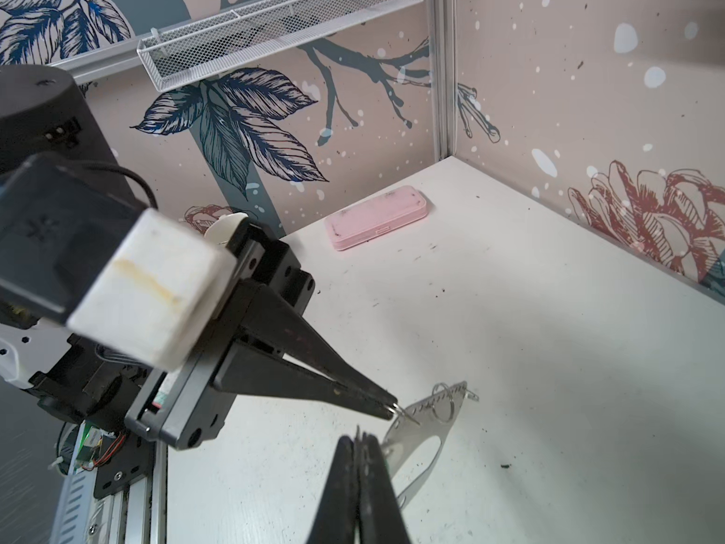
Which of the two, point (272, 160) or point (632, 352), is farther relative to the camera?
point (272, 160)

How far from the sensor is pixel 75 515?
1.268ft

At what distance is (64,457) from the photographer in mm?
441

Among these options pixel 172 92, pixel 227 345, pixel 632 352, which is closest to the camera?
pixel 227 345

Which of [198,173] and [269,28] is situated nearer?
[269,28]

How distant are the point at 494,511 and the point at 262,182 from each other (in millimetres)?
653

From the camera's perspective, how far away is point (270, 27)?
51.9 cm

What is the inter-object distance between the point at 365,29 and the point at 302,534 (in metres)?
0.759

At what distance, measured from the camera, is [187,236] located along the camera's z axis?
7.5cm

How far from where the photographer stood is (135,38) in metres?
0.478

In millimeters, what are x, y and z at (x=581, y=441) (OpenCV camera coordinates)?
(229, 166, 336)

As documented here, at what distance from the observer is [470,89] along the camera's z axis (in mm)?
689

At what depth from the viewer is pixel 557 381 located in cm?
38.1

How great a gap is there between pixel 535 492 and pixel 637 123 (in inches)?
18.38

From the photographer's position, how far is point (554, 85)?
52.8 centimetres

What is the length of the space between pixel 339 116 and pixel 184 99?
0.299 m

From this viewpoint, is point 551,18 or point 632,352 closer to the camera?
point 632,352

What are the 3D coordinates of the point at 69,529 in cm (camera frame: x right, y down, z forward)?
(-35.4, 29.0, 37.6)

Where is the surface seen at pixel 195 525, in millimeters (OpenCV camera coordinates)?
(-189, 268, 356)

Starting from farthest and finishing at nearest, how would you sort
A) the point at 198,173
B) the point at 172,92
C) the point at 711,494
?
the point at 198,173 > the point at 172,92 > the point at 711,494

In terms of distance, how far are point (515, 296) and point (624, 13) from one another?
365 mm

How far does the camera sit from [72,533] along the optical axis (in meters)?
0.372

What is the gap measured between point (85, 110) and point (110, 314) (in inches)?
5.01
